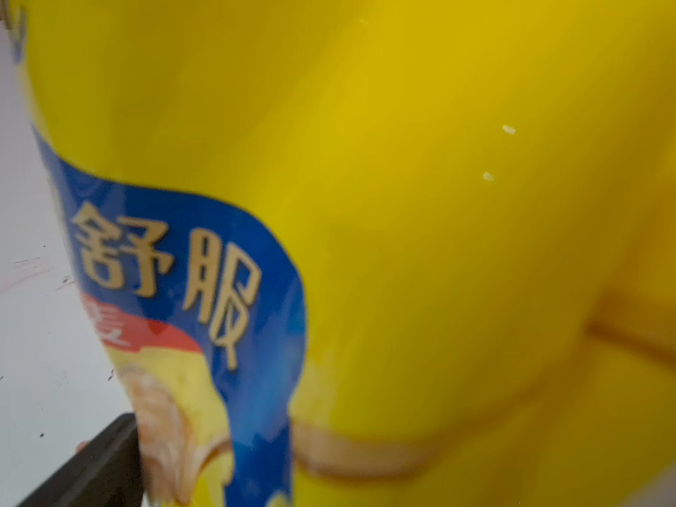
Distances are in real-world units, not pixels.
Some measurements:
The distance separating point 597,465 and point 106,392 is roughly 16cm.
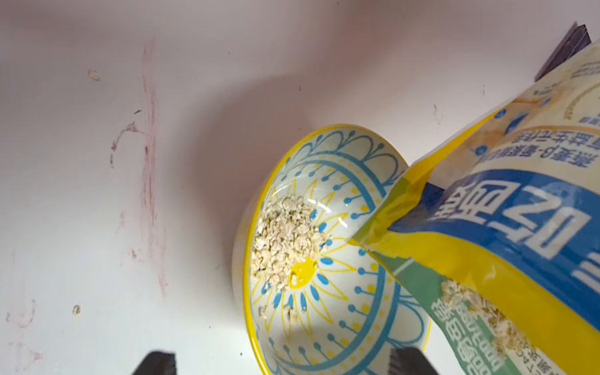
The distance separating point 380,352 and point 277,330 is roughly 5cm.
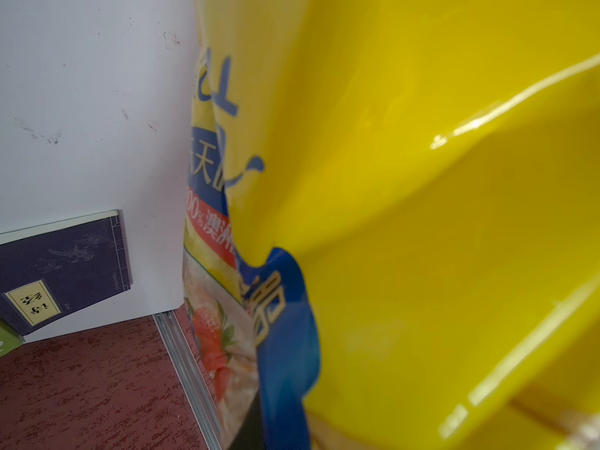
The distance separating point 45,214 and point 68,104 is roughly 13cm.
